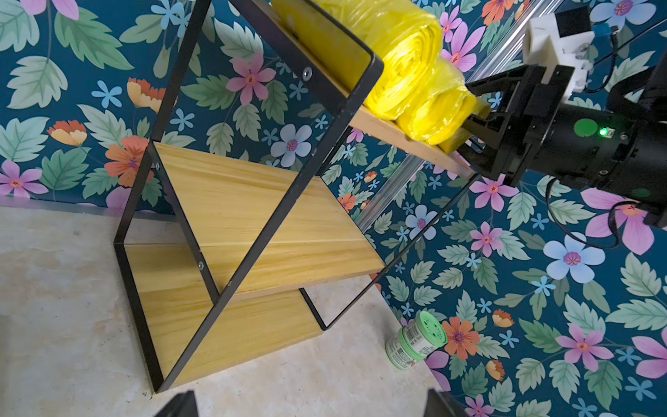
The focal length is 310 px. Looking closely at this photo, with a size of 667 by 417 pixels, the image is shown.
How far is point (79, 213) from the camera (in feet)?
1.359

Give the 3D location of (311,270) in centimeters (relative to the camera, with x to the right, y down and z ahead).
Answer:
(-2.7, 6.8, 34.5)

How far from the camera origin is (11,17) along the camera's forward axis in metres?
0.301

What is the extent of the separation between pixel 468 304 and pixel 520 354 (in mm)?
132

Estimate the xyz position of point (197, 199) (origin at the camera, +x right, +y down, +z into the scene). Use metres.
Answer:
(-0.142, -0.007, 0.311)

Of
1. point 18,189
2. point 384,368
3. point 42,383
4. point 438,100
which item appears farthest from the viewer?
point 384,368

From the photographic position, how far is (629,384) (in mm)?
541

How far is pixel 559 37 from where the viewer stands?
0.280m

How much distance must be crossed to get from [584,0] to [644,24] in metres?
0.117

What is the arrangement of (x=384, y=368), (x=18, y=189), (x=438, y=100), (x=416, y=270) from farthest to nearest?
(x=416, y=270) → (x=384, y=368) → (x=18, y=189) → (x=438, y=100)

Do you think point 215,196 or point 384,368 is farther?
point 384,368

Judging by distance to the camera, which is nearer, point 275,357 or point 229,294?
point 229,294

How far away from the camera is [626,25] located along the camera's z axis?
0.615 metres

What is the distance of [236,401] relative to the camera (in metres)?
0.360

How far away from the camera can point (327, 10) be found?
0.661ft

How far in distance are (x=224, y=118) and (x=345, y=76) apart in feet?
1.175

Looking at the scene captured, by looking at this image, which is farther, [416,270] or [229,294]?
[416,270]

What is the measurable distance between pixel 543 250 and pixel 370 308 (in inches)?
14.78

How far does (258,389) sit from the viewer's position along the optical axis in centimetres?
38.9

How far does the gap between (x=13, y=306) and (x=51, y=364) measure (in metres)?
0.073

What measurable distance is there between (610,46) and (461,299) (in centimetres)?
54.1

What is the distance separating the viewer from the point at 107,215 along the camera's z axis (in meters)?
0.441

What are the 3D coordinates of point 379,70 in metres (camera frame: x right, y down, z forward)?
(0.024, -0.069, 0.173)
